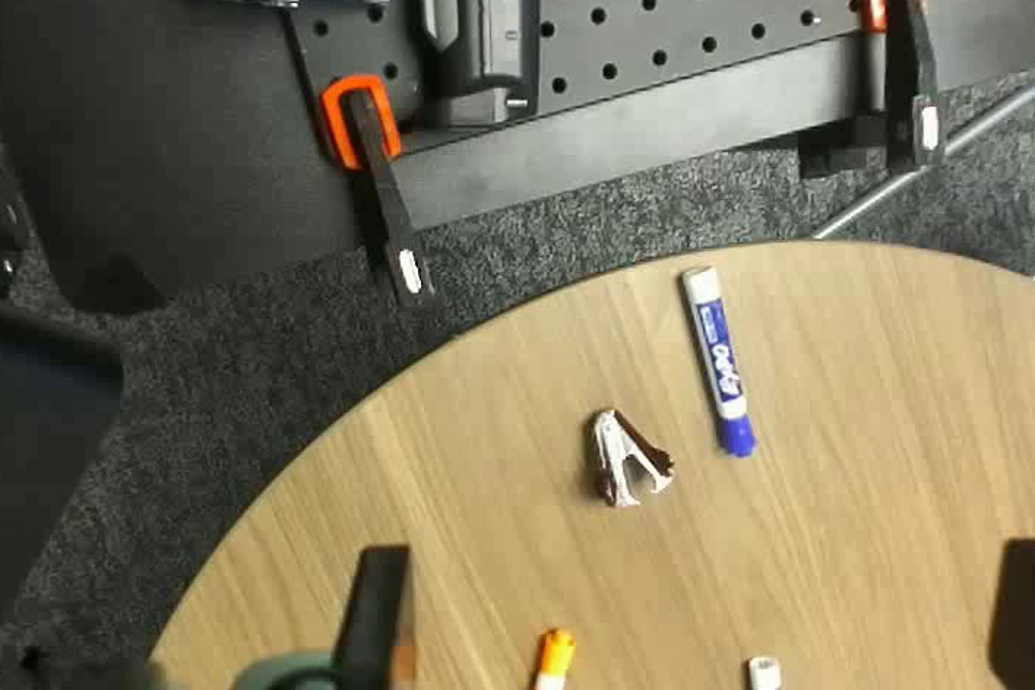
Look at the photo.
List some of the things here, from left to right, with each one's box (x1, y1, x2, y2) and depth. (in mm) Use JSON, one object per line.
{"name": "orange black clamp", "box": [320, 73, 434, 306], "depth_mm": 489}
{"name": "blue marker", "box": [680, 266, 756, 458], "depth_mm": 640}

